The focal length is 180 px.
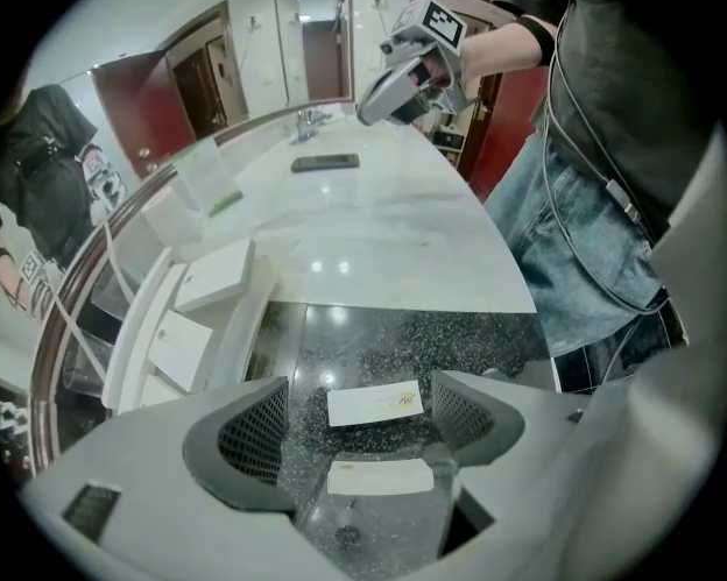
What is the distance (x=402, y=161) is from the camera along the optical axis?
1.305ft

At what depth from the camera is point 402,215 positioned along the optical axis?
26.2cm

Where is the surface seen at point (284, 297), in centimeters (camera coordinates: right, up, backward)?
(-8.8, -0.8, -18.5)

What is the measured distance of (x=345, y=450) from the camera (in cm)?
11.3

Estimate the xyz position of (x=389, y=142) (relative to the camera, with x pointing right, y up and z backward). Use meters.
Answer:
(0.095, 0.520, -0.505)

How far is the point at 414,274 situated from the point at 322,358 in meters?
0.137

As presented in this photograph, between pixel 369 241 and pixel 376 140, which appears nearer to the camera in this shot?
pixel 369 241

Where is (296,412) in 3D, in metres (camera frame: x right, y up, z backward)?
(-0.057, -0.105, -0.127)

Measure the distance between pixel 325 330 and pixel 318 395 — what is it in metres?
0.060

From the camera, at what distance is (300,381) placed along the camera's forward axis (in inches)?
5.56

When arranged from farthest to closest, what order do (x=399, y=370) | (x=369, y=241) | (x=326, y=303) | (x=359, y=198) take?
(x=359, y=198) → (x=369, y=241) → (x=326, y=303) → (x=399, y=370)

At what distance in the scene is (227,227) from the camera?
254 millimetres

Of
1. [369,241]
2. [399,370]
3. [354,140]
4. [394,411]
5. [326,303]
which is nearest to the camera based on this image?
[394,411]

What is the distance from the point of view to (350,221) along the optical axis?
10.01 inches

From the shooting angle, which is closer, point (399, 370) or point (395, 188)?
point (399, 370)

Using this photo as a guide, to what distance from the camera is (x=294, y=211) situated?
0.272 m

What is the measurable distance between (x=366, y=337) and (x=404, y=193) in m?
0.275

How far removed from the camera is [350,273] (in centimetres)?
20.3

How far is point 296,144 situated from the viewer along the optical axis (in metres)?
0.517

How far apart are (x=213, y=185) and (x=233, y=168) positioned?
16.4 centimetres

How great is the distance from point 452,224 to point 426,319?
177 mm

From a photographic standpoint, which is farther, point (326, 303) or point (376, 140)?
point (376, 140)

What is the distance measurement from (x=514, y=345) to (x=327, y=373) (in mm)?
198
